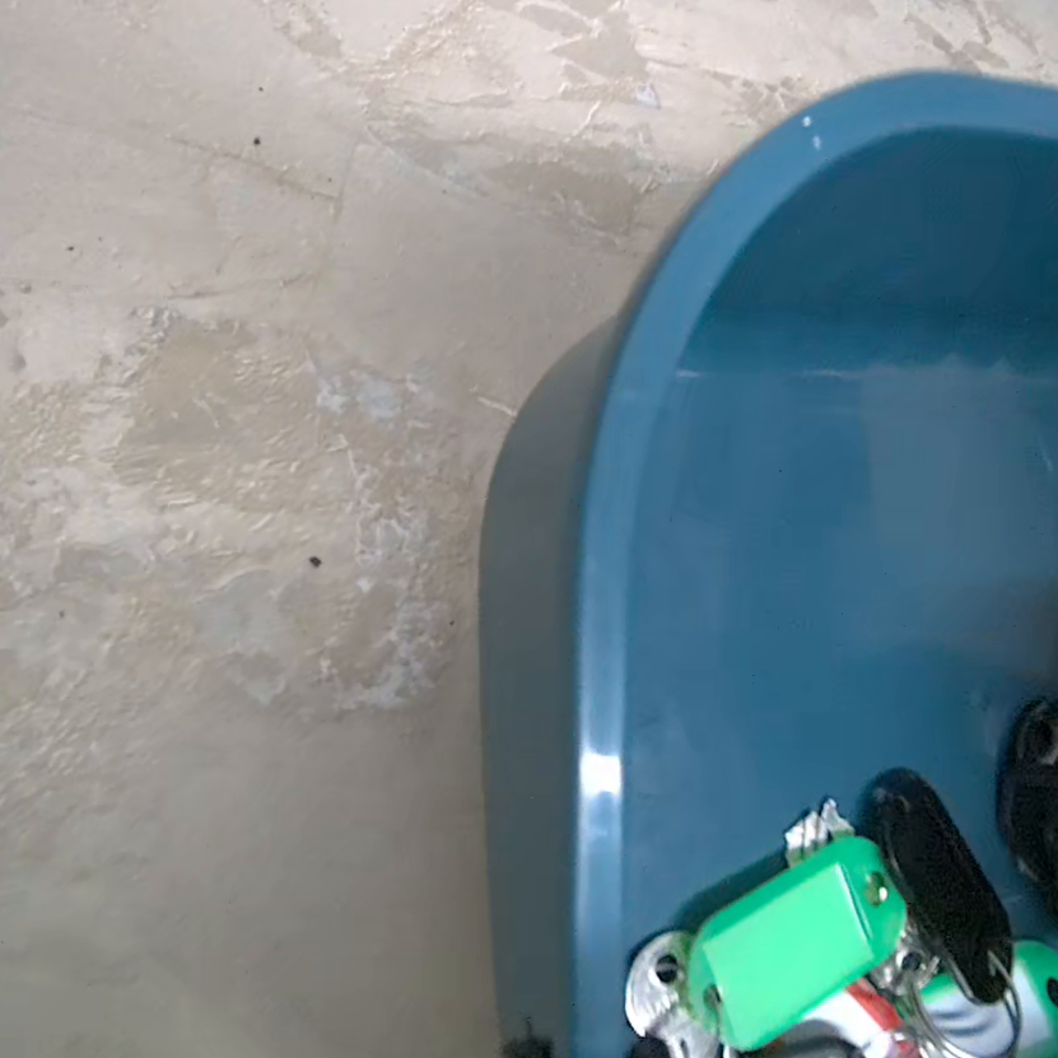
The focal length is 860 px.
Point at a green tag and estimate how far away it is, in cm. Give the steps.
Pixel: (804, 933)
Endpoints: (692, 1013), (886, 875)
Span in the image = sqrt((886 - 692)**2 + (1013 - 875)**2) = 238 px
Real span ~ 4.7 cm
Depth = focal length * real span / span in the image = 860 * 4.7 / 238 = 17.0 cm
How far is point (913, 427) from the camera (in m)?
0.184
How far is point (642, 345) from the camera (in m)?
0.083
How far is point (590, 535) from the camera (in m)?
0.078
